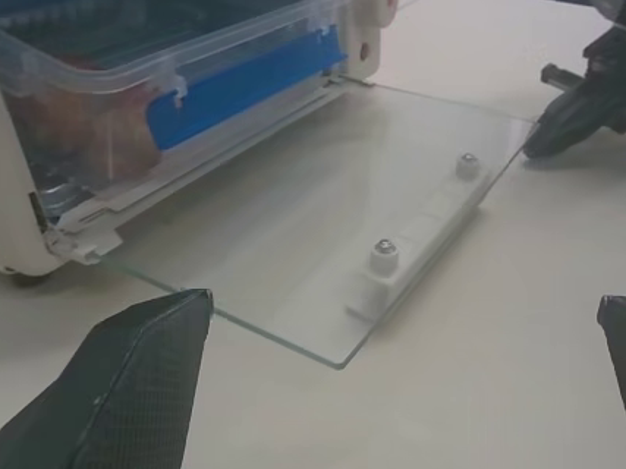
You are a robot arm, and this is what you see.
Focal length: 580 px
1. Is the point at (96, 202) or is the point at (342, 109) the farther one from the camera? Tell me briefly.
The point at (342, 109).
2. Is the point at (52, 394) or is the point at (430, 280) the farther one from the camera? Tell me briefly.
The point at (430, 280).
3. Is the point at (507, 222) or is the point at (181, 371) the farther one from the camera? Tell me briefly.
The point at (507, 222).
4. The point at (276, 46) closer than 200 millimeters to the lens? Answer yes or no.
no
5. What is the Euclidean distance between the point at (507, 222) and the point at (430, 280)? Answer in a sentence.
My estimate is 71 millimeters.
